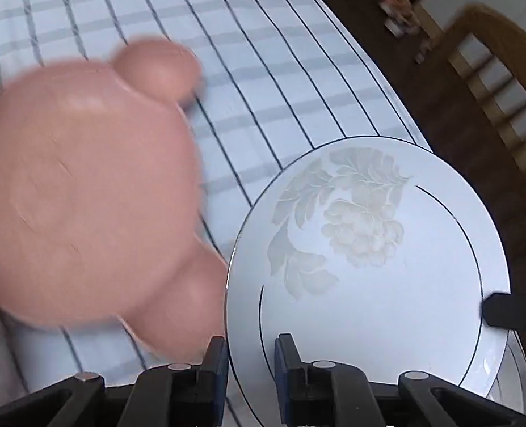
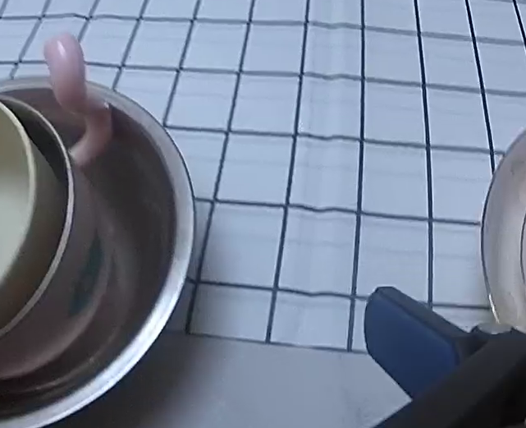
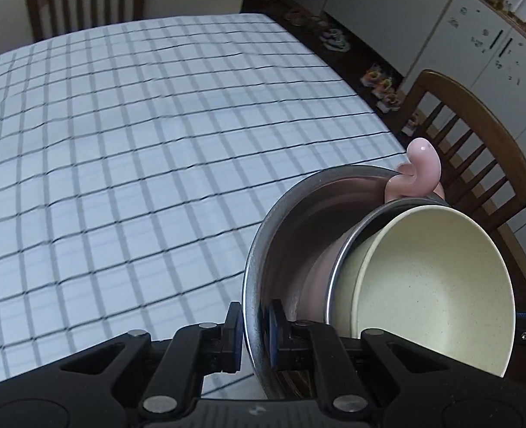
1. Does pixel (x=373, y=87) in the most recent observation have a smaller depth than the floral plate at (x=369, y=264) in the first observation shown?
Nope
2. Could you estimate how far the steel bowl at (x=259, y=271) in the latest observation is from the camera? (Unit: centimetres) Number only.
14.2
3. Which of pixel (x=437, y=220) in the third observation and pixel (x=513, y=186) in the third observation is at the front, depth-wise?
pixel (x=437, y=220) in the third observation
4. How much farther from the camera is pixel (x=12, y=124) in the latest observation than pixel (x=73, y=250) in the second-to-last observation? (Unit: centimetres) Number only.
12.5
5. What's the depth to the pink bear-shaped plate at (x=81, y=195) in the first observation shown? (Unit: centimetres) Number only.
27.2
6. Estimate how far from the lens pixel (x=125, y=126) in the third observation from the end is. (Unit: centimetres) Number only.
29.9
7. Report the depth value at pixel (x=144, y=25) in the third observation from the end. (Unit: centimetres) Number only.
35.3
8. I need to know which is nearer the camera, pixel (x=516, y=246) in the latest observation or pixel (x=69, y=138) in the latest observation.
pixel (x=69, y=138) in the latest observation
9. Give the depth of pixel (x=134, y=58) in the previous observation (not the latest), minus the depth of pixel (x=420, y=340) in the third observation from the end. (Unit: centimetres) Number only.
20.1
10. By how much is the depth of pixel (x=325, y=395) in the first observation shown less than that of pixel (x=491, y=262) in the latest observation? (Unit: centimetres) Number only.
5.1
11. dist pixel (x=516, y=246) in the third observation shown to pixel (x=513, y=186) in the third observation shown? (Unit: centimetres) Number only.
128.5
